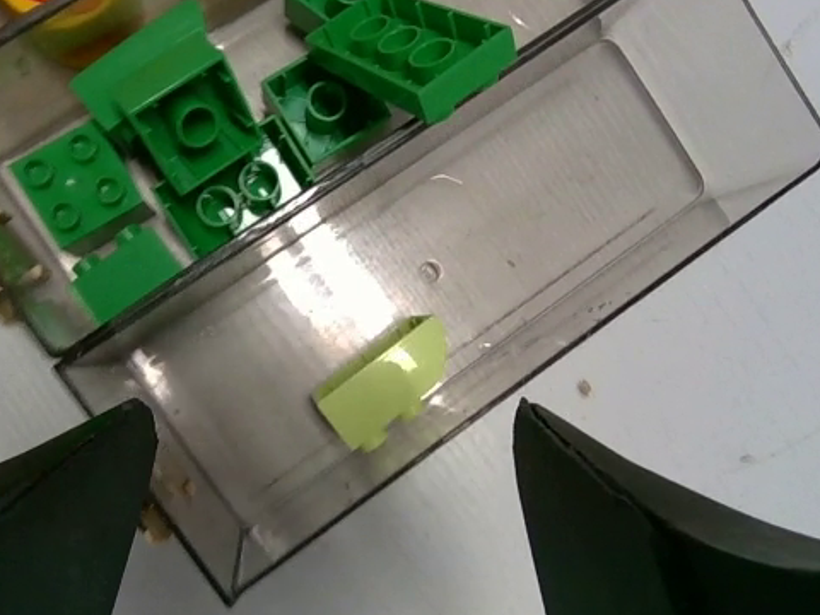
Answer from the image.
Compute the depth of the pale yellow-green lego at x=385, y=385 in camera coordinates.
213 mm.
width of the glossy bright green brick at x=77, y=183?
30 mm.
